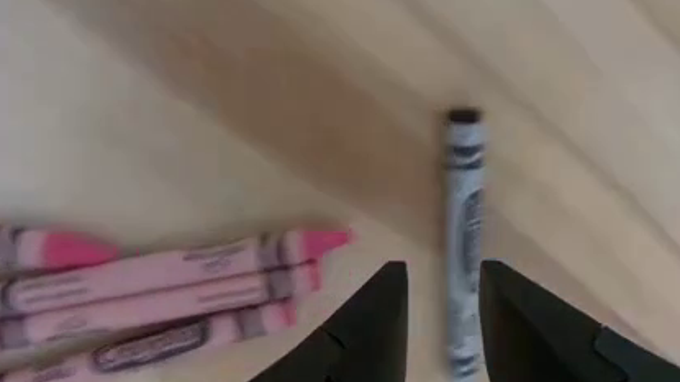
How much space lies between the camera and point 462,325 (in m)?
0.146

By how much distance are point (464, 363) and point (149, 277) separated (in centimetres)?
8.8

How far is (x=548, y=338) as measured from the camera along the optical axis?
7.1cm

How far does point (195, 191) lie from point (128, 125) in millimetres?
21

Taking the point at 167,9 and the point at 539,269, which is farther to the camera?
the point at 539,269

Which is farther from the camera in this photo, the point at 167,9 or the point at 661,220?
the point at 661,220

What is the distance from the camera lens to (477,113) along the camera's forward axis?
0.432 ft

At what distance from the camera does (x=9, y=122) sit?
12.1 cm

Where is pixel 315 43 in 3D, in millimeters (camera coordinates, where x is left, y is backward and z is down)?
(5, -123, -34)

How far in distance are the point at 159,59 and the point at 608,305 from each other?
141 millimetres

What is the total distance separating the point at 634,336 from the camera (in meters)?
0.159

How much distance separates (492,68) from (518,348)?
0.073 m

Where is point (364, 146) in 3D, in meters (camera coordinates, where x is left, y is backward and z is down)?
(-0.006, -0.131, -0.011)

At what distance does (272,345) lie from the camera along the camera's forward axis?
145 millimetres

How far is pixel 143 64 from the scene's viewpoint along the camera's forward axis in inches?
4.74

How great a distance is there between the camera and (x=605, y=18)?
0.418 feet

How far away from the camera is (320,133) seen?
0.129 m

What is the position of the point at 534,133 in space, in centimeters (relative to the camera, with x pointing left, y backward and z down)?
(-5.1, -13.5, -1.5)

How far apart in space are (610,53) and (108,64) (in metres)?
0.120

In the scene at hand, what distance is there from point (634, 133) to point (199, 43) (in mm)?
115
